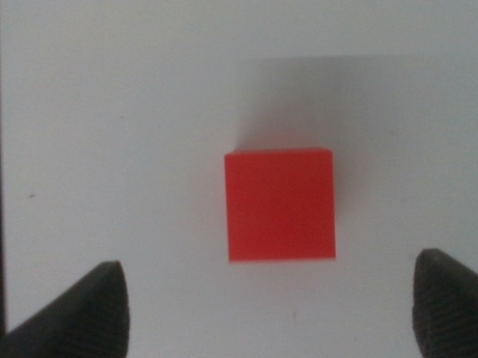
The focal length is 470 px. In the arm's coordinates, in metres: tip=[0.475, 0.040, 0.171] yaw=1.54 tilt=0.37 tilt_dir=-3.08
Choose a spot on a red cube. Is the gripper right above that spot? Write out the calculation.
Red cube: at (280, 204)
Going straight down, the gripper lands at: (279, 234)
Offset right in the picture ≈ 0.001 m
Offset up in the picture ≈ 0.013 m
Picture right, in the arm's axes = (cos(yaw), sin(yaw)) = (cos(1.54), sin(1.54)) = (0.031, 1.000)
Picture up, in the arm's axes = (-sin(yaw), cos(yaw)) = (-1.000, 0.031)
Move = offset right * picture right + offset up * picture up = 0.001 * (0.031, 1.000) + 0.013 * (-1.000, 0.031) = (-0.013, 0.001) m
Goal = tip + move = (0.475, 0.040) + (-0.013, 0.001) = (0.462, 0.041) m
Length of the move = sqrt((-0.013)^2 + 0.001^2) = 0.013 m
Lined up (within 0.02 m)? 0.013 < 0.02, so yes
